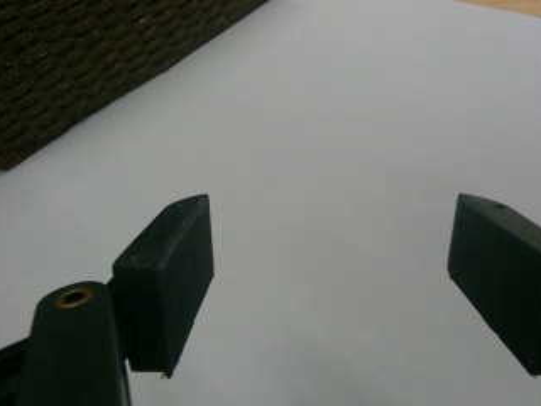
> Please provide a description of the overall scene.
Two dark gripper fingers extend into the lower part of the view above a plain white surface. A dark brown woven object occupies the upper left corner, and a small area of light, wood-coloured material is visible at the upper right.
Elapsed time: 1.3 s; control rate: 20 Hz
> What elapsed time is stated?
The stated elapsed time is 1.3 s.
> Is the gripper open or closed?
The gripper is open.
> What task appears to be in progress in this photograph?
The specific task cannot be determined, as the gripper is merely positioned above a white surface with nothing held between its fingers.
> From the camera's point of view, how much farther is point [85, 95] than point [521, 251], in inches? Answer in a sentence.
Taking point [521, 251] as the reference, point [85, 95] is farther away by 11.7 inches.
